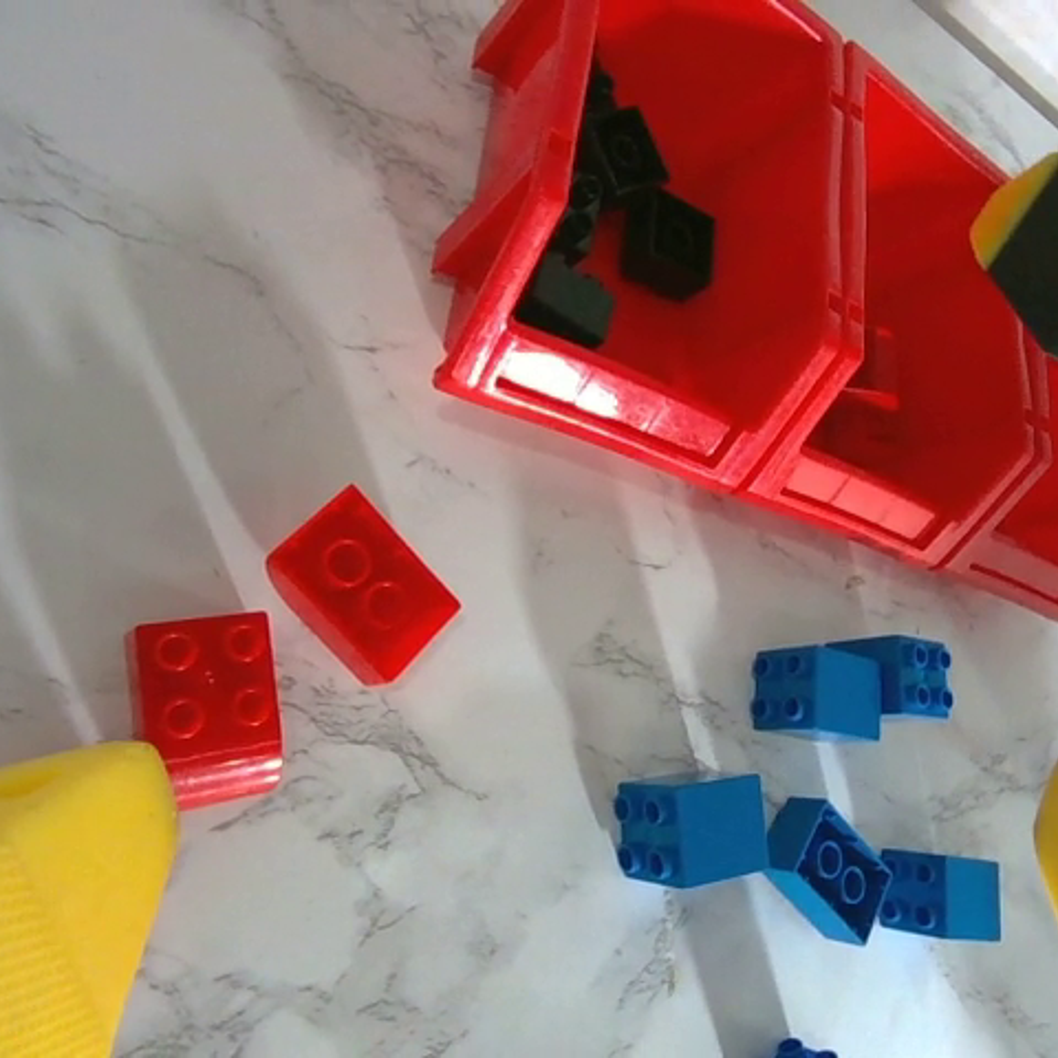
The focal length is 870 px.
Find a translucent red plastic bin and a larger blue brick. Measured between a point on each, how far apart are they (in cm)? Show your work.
Translucent red plastic bin: pixel (915, 413), depth ~ 40.2 cm
Larger blue brick: pixel (691, 827), depth ~ 27.4 cm
Difference in the image plane ~ 19.0 cm
Depth difference = 40.2 - 27.4 = 12.8 cm
Distance = sqrt(difference in the image plane**2 + depth difference**2) = sqrt(19.0**2 + 12.8**2) = 22.9 cm
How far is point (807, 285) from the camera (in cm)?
30.5
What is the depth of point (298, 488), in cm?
25.5
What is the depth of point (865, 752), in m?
0.376
